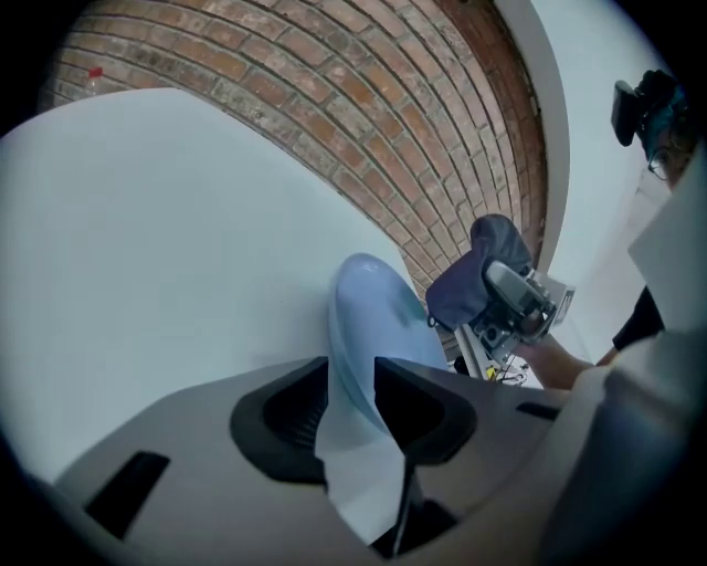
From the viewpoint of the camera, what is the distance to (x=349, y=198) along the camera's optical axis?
440 mm

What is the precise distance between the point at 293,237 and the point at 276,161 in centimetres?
20.2

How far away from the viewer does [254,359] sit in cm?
10.8

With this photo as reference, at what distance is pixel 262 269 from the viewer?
0.492ft

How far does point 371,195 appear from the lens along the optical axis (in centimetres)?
43.8

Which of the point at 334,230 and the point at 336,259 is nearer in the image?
the point at 336,259

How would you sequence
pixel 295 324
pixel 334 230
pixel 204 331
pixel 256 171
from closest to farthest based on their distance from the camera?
pixel 204 331 → pixel 295 324 → pixel 256 171 → pixel 334 230

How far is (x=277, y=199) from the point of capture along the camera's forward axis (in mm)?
218

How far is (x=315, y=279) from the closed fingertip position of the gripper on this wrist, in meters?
0.118

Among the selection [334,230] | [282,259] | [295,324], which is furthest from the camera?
[334,230]

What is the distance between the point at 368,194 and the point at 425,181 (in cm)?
17.4

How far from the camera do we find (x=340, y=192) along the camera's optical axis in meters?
0.425

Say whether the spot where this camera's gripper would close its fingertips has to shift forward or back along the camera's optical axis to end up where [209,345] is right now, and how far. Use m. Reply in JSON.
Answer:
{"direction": "back", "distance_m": 0.022}

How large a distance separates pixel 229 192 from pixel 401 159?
0.406m

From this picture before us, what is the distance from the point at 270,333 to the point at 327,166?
1.339 feet

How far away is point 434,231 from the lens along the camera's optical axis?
0.561 meters

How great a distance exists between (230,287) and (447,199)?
0.599 m

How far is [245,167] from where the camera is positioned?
7.65 inches

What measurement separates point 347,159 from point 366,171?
0.058 metres

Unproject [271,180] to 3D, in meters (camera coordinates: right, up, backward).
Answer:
(-0.129, 0.159, -0.227)

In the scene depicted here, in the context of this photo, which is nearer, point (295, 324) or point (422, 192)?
point (295, 324)

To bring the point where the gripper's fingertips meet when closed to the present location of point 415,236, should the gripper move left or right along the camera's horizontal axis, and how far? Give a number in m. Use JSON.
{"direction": "right", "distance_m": 0.223}

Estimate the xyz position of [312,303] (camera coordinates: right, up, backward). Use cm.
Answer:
(-4.4, -2.6, -17.9)

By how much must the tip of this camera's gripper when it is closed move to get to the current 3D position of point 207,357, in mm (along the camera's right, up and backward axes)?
(-103, 2, 27)

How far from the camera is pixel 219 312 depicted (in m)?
0.103

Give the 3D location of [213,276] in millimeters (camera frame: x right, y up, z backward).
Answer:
(-108, 2, -108)

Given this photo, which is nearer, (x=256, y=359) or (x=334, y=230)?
(x=256, y=359)
